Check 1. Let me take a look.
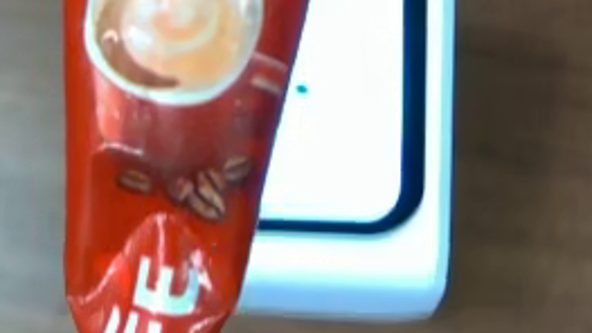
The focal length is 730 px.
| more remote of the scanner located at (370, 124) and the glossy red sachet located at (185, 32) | the scanner |
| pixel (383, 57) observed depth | 223 millimeters |
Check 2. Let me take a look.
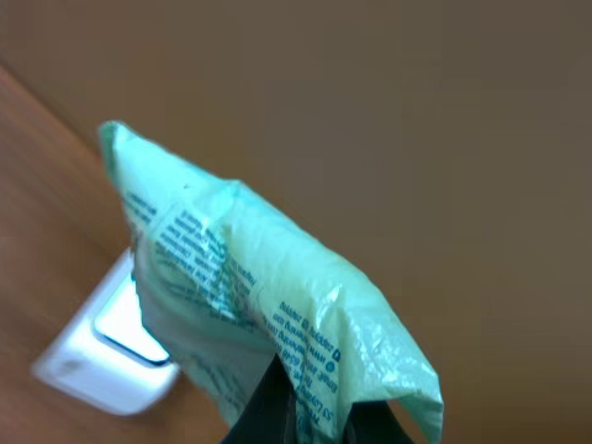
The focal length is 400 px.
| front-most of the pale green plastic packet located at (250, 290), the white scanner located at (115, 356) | the pale green plastic packet |
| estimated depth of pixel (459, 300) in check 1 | 287 millimeters |
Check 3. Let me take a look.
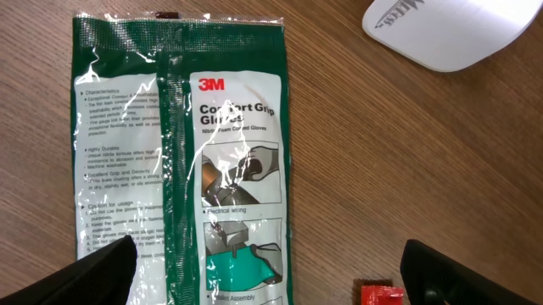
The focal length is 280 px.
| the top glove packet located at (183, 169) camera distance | 170 millimeters |
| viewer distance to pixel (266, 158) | 178 millimeters |
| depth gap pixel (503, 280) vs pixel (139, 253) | 64 millimeters |
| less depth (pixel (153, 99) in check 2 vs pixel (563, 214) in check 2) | pixel (563, 214) in check 2 |
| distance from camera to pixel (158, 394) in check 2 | 347 millimeters |
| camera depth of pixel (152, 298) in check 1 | 79 millimeters |
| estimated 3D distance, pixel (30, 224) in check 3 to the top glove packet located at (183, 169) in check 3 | 99 millimeters |
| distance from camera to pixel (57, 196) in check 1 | 302 millimeters |
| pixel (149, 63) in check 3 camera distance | 177 millimeters |
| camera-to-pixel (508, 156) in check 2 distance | 330 millimeters |
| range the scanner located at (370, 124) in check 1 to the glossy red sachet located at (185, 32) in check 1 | 155 millimeters |
